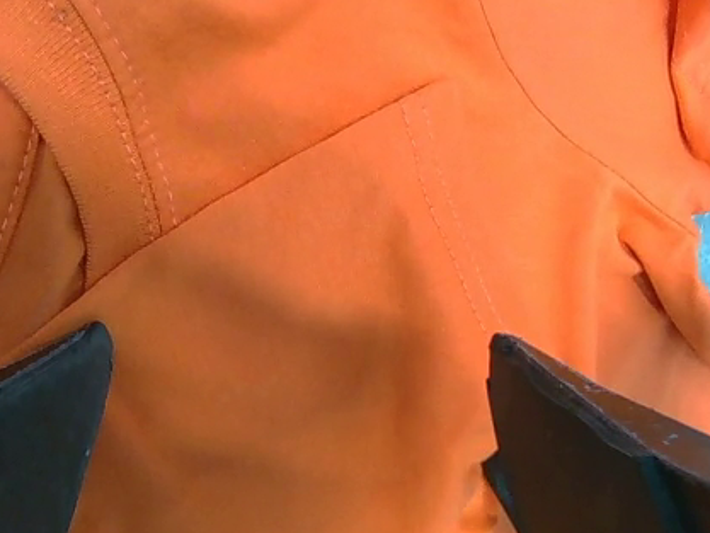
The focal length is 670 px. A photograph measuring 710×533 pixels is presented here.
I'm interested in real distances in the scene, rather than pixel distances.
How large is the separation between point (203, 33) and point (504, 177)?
0.363ft

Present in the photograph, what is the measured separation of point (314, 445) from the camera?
0.614 feet

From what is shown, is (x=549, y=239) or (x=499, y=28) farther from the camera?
(x=549, y=239)

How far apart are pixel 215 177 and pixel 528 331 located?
127mm

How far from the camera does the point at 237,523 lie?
0.575 feet

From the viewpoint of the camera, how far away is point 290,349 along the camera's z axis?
17.8 cm

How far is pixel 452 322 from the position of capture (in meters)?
0.205

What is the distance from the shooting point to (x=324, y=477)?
190 mm

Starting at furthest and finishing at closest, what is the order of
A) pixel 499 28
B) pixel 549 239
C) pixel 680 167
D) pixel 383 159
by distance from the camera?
pixel 680 167 → pixel 549 239 → pixel 499 28 → pixel 383 159

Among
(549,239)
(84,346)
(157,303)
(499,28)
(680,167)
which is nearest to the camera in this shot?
(84,346)

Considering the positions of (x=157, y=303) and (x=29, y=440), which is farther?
(x=157, y=303)

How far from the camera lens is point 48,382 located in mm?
116

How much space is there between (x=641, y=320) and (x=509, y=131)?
0.117 metres

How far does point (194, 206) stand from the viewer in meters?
0.158

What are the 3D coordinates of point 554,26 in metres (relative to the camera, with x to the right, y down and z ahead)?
(0.066, -0.080, 0.224)

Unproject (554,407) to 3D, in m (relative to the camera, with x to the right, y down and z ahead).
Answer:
(0.031, 0.022, 0.107)

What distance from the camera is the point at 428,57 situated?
195 mm

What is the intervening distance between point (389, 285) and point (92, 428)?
9.0 cm

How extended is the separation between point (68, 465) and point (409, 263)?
10.7cm

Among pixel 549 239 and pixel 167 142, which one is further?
pixel 549 239

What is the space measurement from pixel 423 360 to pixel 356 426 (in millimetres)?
28

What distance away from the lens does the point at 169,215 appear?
15.4 centimetres

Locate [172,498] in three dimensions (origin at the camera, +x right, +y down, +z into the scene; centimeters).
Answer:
(-4.6, 5.8, 16.4)
